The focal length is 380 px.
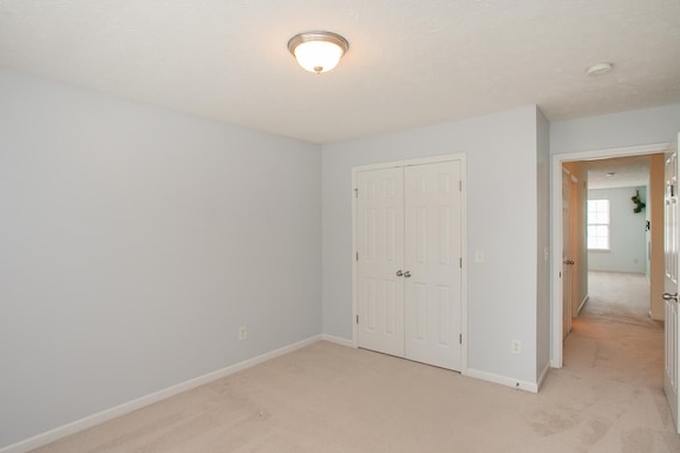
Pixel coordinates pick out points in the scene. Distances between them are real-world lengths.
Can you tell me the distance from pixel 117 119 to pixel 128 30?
3.84 ft

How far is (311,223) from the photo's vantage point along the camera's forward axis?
181 inches

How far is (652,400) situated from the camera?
3.07 metres

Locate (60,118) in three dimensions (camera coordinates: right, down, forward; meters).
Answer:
(-1.91, -0.74, 2.58)

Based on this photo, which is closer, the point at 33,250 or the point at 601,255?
the point at 33,250

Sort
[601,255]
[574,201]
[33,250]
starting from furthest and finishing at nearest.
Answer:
[601,255] > [574,201] > [33,250]

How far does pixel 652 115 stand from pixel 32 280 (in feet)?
16.2

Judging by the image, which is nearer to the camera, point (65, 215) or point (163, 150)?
point (65, 215)

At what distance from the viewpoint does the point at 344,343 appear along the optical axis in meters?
4.54

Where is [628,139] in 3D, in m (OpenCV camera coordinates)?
(2.56, -0.77, 3.40)

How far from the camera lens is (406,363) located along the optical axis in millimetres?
3921

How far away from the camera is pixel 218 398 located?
3.14 metres

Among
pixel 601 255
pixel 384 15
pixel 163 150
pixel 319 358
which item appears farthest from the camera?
pixel 601 255

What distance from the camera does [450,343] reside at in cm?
375

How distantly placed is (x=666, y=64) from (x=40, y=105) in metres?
4.00

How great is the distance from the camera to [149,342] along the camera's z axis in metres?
3.06

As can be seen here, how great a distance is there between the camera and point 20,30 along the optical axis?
74.2 inches

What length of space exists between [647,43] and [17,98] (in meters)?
3.74

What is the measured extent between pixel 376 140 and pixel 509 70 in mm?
1956

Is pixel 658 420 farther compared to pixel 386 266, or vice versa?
pixel 386 266

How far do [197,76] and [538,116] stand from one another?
279 centimetres

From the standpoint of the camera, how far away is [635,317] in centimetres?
578

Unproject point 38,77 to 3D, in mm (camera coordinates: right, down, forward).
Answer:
(-1990, -985, 2481)
